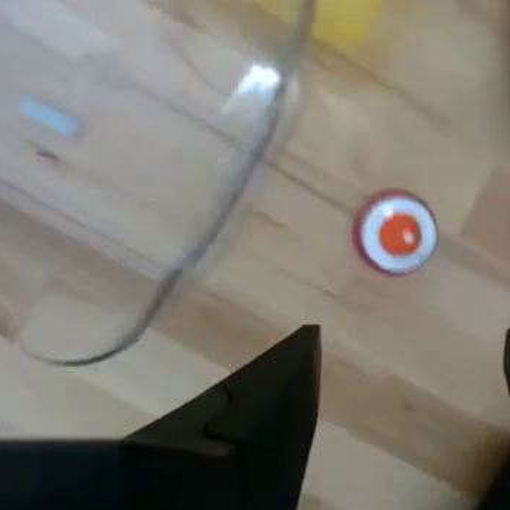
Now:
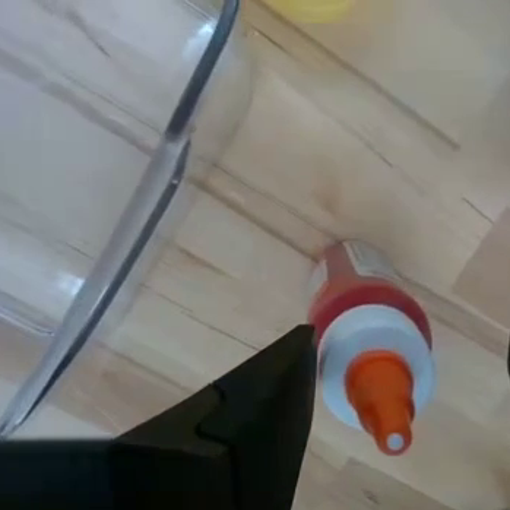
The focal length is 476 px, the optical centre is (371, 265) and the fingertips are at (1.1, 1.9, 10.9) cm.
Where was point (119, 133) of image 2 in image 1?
[216, 133]
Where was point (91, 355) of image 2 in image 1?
[192, 294]
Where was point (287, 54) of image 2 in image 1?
[327, 70]
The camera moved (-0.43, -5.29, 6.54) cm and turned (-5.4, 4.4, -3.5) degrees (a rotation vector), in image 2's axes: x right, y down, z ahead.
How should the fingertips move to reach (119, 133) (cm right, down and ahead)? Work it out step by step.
Match in image 1: (216, 133)
Lens distortion: small
With the camera's turn undone = (216, 133) rotated by (5.4, -4.4, 3.5) degrees = (179, 68)
Disparity in y = 68 − 133 = -65 px
Pixels from centre = 68 − 265 = -197 px
Depth = (focal length × move down − pixels from centre × move ahead) / disparity = (476 × (-5.29) − (-197) × 6.54) / (-65) = (-2518.04 − (-1288.38)) / (-65) = -1229.66 / (-65) = 18.9 cm
Right of the camera = (x − centre x) × depth / focal length = (119 − 371) × 18.9 / 476 = -10.0 cm
Down from the camera = (y − centre y) × depth / focal length = (133 − 265) × 18.9 / 476 = -5.2 cm
From the fingertips = (right, down, depth) − fingertips = (-10.0, -5.2, 18.9) − (1.1, 1.9, 10.9) = (-11.1, -7.1, 8.0) cm
Between the fingers? no
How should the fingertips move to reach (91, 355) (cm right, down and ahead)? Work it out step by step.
Match in image 1: (192, 294)
Lens distortion: small
With the camera's turn undone = (192, 294) rotated by (5.4, -4.4, 3.5) degrees = (149, 237)
Disparity in y = 237 − 355 = -118 px
Pixels from centre = 237 − 265 = -28 px
Depth = (focal length × move down − pixels from centre × move ahead) / disparity = (476 × (-5.29) − (-28) × 6.54) / (-118) = (-2518.04 − (-183.12)) / (-118) = -2334.92 / (-118) = 19.8 cm
Right of the camera ≈ -11.8 cm
Down from the camera ≈ 3.8 cm
From the fingertips = (right, down, depth) − fingertips = (-11.8, 3.8, 19.8) − (1.1, 1.9, 10.9) = (-12.9, 1.9, 8.9) cm
Between the fingers? no
